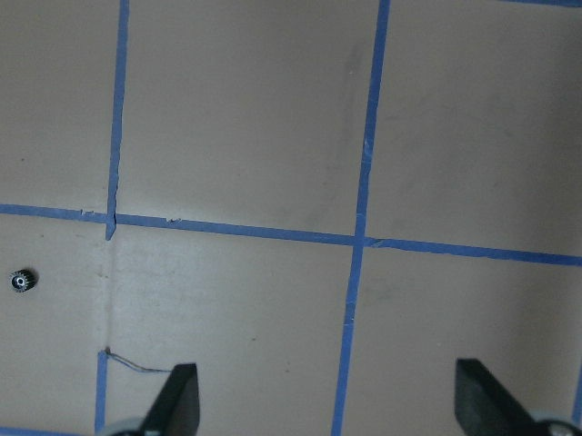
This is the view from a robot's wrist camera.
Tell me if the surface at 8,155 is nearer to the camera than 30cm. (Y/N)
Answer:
N
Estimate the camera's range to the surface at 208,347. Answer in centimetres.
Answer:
42.6cm
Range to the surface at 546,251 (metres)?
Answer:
0.405m
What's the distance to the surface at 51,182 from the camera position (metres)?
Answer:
0.413m
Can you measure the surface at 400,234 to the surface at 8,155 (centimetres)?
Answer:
39.2cm
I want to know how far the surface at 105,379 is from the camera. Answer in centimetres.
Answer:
43.3cm
